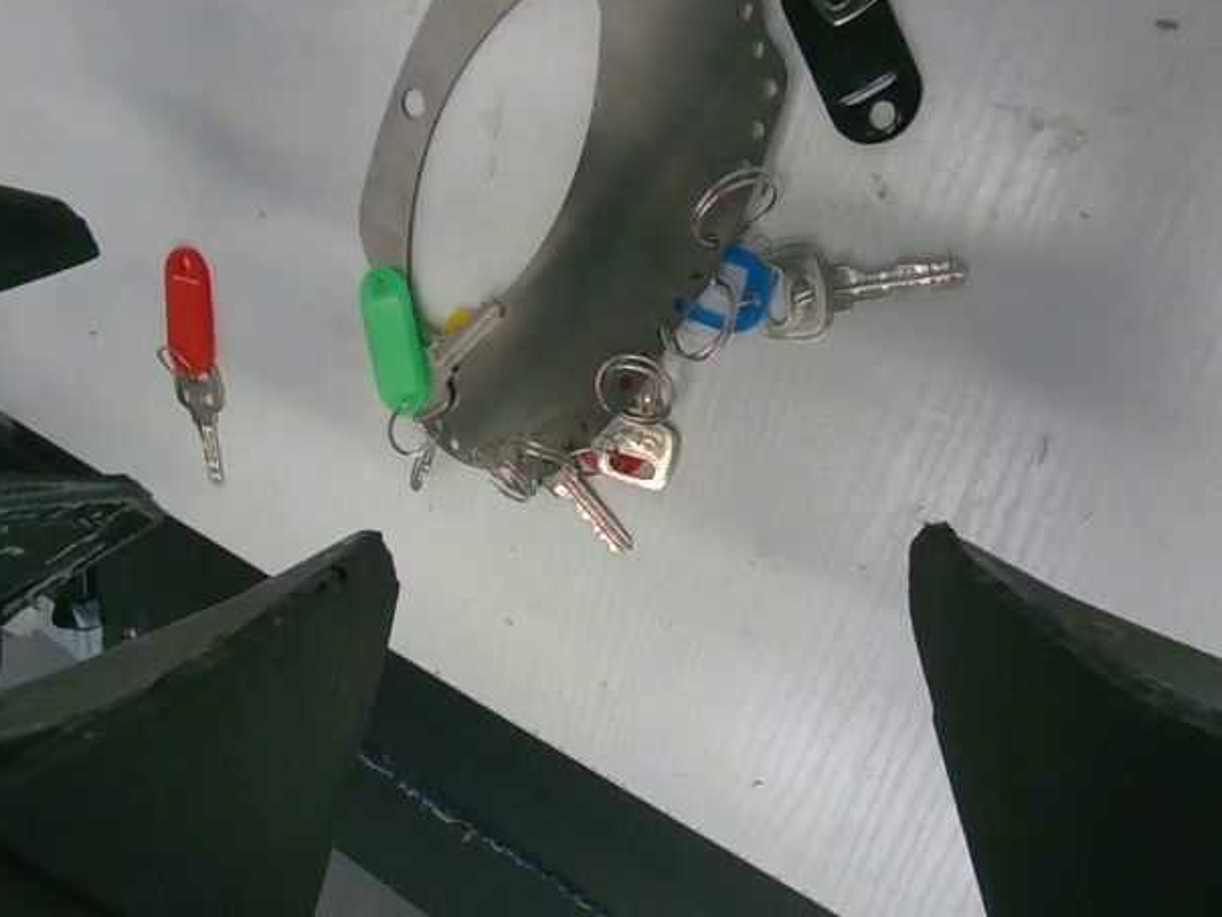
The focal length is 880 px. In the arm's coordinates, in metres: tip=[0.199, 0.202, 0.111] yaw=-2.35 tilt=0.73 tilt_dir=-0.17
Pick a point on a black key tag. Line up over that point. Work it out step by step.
Black key tag: at (860, 61)
Where the gripper would land: (820, 409)
Gap right in the image ≈ 0.007 m
Gap up in the image ≈ 0.084 m
Image right, in the arm's axes = (cos(yaw), sin(yaw)) = (cos(-2.35), sin(-2.35)) = (-0.703, -0.711)
Image up, in the arm's axes = (-sin(yaw), cos(yaw)) = (0.711, -0.703)
Move = gap right × image right + gap up × image up = 0.007 × (-0.703, -0.711) + 0.084 × (0.711, -0.703) = (0.055, -0.064) m
Target = tip + move = (0.199, 0.202) + (0.055, -0.064) = (0.254, 0.138) m
Distance to move = √(0.055² + (-0.064)²) = 0.084 m
Already lined up (within 0.02 m)? 0.084 ≥ 0.02, so no
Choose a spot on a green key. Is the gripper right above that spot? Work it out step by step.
Green key: at (385, 298)
Where the gripper would land: (820, 409)
Gap right in the image ≈ -0.141 m
Gap up in the image ≈ 0.022 m
Image right, in the arm's axes = (cos(yaw), sin(yaw)) = (cos(-2.35), sin(-2.35)) = (-0.703, -0.711)
Image up, in the arm's axes = (-sin(yaw), cos(yaw)) = (0.711, -0.703)
Move = gap right × image right + gap up × image up = -0.141 × (-0.703, -0.711) + 0.022 × (0.711, -0.703) = (0.115, 0.085) m
Target = tip + move = (0.199, 0.202) + (0.115, 0.085) = (0.314, 0.287) m
Distance to move = √(0.115² + 0.085²) = 0.143 m
Lined up (within 0.02 m)? 0.143 ≥ 0.02, so no
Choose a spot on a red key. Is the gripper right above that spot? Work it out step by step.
Red key: at (187, 270)
Where the gripper would land: (820, 409)
Gap right in the image ≈ -0.246 m
Gap up in the image ≈ 0.027 m
Image right, in the arm's axes = (cos(yaw), sin(yaw)) = (cos(-2.35), sin(-2.35)) = (-0.703, -0.711)
Image up, in the arm's axes = (-sin(yaw), cos(yaw)) = (0.711, -0.703)
Move = gap right × image right + gap up × image up = -0.246 × (-0.703, -0.711) + 0.027 × (0.711, -0.703) = (0.192, 0.156) m
Target = tip + move = (0.199, 0.202) + (0.192, 0.156) = (0.391, 0.358) m
Distance to move = √(0.192² + 0.156²) = 0.247 m
Lined up (within 0.02 m)? 0.247 ≥ 0.02, so no
